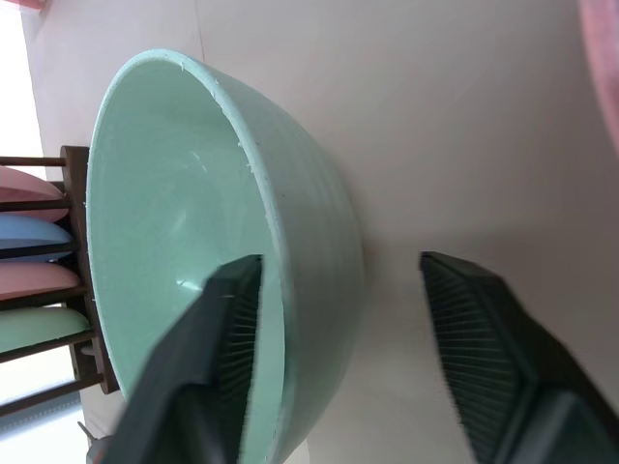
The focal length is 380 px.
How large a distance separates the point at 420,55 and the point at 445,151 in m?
0.030

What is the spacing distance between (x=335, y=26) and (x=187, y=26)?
115 millimetres

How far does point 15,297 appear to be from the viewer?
10.60 inches

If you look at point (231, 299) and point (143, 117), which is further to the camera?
point (143, 117)

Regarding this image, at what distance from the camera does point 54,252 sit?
0.980ft

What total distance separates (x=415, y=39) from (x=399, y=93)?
16 millimetres

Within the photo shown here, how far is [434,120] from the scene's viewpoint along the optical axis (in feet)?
0.365

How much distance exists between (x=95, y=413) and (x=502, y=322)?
1.742ft

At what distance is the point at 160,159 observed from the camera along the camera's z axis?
0.541 feet

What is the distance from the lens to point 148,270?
0.620 ft

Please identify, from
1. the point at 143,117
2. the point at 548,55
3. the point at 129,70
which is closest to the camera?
the point at 548,55

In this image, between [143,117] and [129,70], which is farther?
[143,117]

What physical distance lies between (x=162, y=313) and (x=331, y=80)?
0.138 metres

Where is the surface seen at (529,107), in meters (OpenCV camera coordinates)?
(0.055, -0.031, 0.094)

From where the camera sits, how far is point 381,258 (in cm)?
12.7

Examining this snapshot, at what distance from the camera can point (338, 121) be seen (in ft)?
0.453

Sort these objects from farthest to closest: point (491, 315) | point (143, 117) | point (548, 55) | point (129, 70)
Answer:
1. point (143, 117)
2. point (129, 70)
3. point (548, 55)
4. point (491, 315)

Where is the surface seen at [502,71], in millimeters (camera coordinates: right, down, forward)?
(50, -42, 97)

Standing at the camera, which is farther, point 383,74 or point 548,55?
point 383,74

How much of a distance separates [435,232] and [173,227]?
128 millimetres

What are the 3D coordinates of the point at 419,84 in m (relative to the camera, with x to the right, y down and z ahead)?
(0.033, -0.045, 0.113)

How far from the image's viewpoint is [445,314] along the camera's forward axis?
0.292 ft

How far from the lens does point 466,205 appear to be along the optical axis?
107mm
